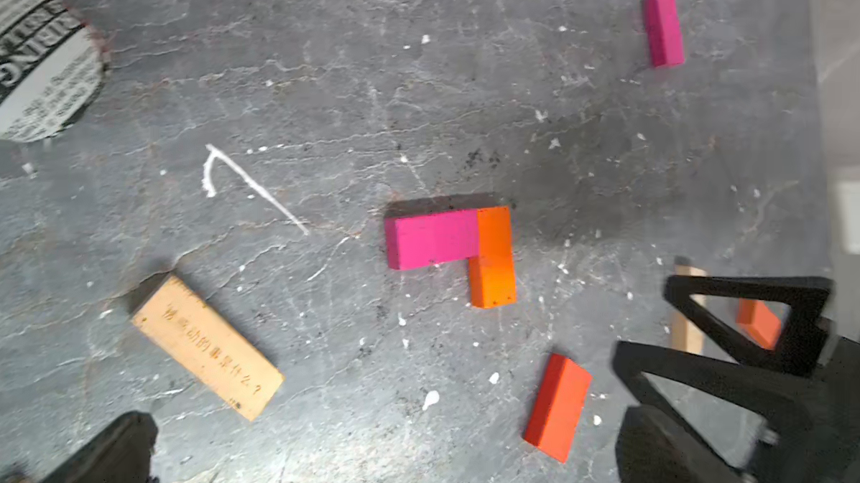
fingertip closer (the small orange brick @ (550,431) or the magenta brick @ (425,240)): magenta brick
